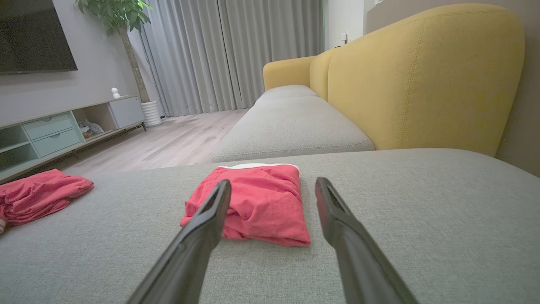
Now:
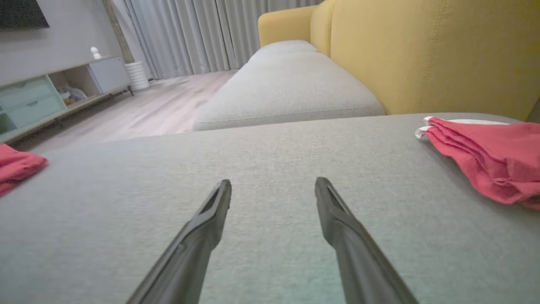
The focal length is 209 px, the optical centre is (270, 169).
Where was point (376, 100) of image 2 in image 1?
[366, 138]
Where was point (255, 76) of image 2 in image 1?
[263, 117]
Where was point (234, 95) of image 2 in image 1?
[246, 133]
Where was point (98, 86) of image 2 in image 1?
[115, 122]
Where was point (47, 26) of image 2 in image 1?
[76, 69]
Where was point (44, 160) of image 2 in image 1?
[91, 183]
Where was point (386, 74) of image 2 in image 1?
[374, 117]
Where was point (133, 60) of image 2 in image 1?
[148, 99]
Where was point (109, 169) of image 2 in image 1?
[152, 190]
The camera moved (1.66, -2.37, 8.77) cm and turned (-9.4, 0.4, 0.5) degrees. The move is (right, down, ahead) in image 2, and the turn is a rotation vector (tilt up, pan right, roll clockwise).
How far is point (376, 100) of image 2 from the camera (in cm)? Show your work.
In image 1: (366, 138)
Lens distortion: small
Without the rotation = (366, 138) rotated by (9.4, -0.4, -0.5) degrees = (368, 101)
Disparity in x = 368 - 376 = -8 px, too small to triangulate
Estimated depth: about 57.2 cm
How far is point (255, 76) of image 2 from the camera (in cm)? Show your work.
In image 1: (263, 117)
Lens distortion: small
Without the rotation = (263, 117) rotated by (9.4, -0.4, -0.5) degrees = (260, 79)
Disparity in x = 260 - 255 = 5 px, too small to triangulate
Estimated depth: about 88.6 cm
